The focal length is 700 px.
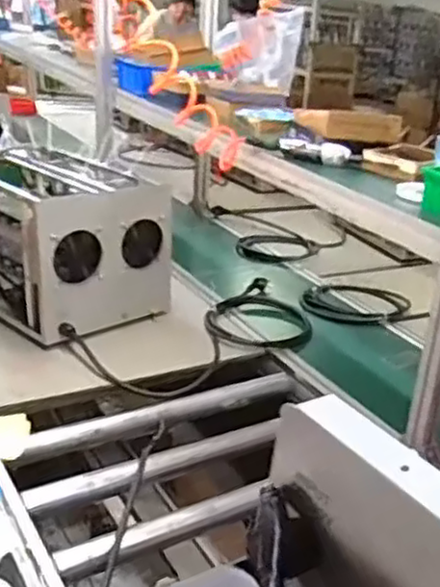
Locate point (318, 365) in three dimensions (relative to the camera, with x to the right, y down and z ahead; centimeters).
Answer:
(22.4, 16.4, 157.6)

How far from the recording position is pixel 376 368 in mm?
1546

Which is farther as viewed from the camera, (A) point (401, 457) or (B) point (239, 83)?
(B) point (239, 83)

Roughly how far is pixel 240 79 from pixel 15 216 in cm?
83.6

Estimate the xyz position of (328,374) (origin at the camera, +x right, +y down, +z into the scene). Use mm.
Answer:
(244, 183, 1544)

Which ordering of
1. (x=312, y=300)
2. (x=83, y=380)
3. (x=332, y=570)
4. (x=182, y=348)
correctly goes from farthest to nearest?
(x=312, y=300), (x=182, y=348), (x=83, y=380), (x=332, y=570)

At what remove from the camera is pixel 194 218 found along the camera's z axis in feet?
8.760

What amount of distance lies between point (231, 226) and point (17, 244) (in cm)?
109.8

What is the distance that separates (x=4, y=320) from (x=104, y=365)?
32.3cm

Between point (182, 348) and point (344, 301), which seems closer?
point (182, 348)

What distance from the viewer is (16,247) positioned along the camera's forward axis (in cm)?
158.0

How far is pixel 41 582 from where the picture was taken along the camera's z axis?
36.67 inches

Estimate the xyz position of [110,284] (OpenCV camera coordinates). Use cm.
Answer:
(-23.3, -1.6, 159.1)

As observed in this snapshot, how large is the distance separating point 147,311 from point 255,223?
0.937m

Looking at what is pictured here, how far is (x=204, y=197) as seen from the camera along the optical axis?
2645mm

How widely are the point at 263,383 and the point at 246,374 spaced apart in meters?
0.081

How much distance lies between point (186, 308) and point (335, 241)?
0.781 m

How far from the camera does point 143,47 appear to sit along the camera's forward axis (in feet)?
7.169

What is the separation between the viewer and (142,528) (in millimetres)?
1174

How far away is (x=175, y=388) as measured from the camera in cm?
150.1

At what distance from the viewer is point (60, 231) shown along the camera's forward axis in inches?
57.88

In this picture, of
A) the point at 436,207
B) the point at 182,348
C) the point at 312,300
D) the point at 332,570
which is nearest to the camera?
the point at 332,570

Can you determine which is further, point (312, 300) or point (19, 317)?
point (312, 300)
